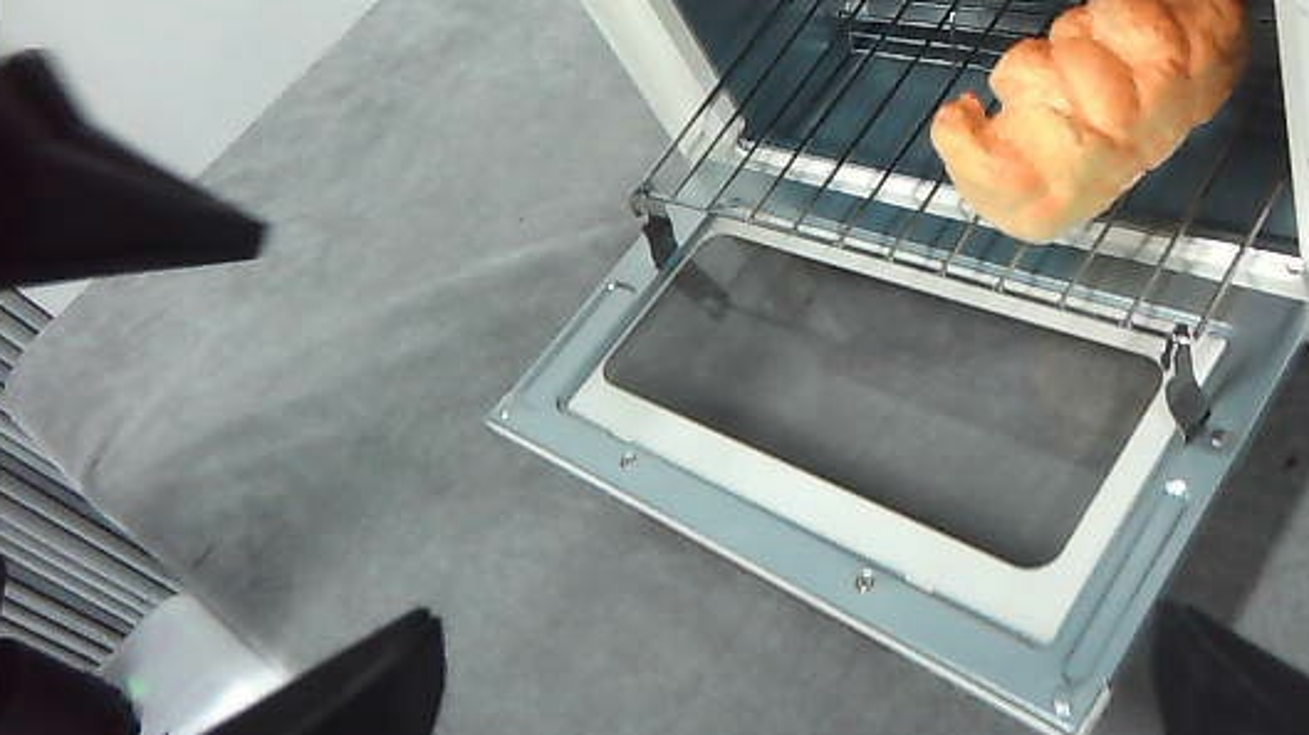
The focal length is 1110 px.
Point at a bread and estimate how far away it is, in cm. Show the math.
Location: (1104, 92)
Edges: (1052, 29), (1160, 161)
Span in the image = sqrt((1160 - 1052)^2 + (161 - 29)^2) = 171 px
Real span: about 5.4 cm
Distance = focal length * real span / span in the image = 1110 * 5.4 / 171 = 35.1 cm
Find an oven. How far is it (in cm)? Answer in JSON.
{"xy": [966, 436], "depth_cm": 43.6}
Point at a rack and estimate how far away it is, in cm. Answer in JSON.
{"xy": [807, 142], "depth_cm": 47.2}
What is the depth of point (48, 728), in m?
0.475
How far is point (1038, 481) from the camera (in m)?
0.412
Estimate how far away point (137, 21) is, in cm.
139.7
